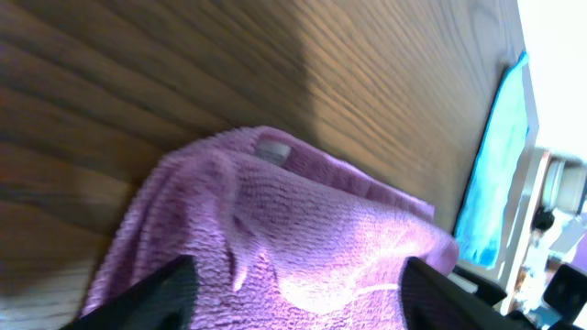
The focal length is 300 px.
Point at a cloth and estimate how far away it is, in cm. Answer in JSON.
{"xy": [480, 221], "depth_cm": 46.7}
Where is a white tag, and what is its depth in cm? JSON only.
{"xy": [271, 150], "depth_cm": 13.7}
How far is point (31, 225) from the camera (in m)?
0.085
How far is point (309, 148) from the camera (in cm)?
15.4
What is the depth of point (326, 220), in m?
0.126
